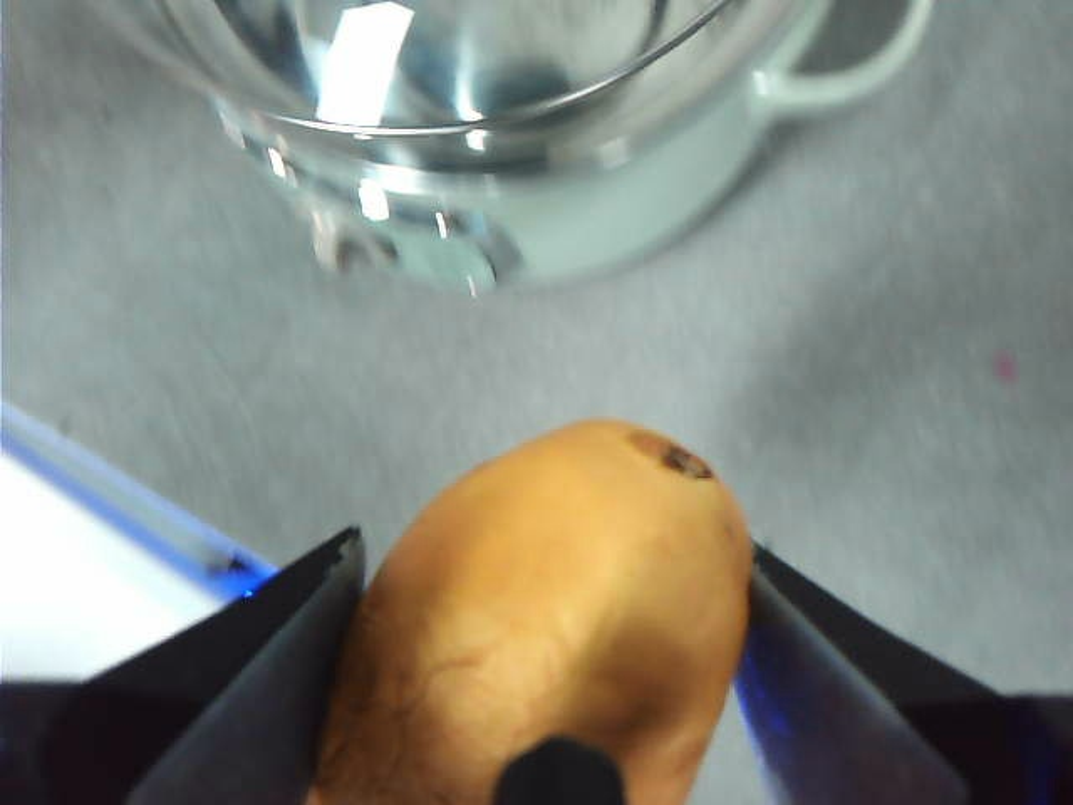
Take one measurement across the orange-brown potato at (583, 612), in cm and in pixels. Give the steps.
True span ≈ 5.6 cm
Edges: (357, 612), (748, 612)
Span in the image = 748 - 357 = 391 px
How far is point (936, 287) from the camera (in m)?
0.354
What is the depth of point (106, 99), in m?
0.395
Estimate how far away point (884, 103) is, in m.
0.361
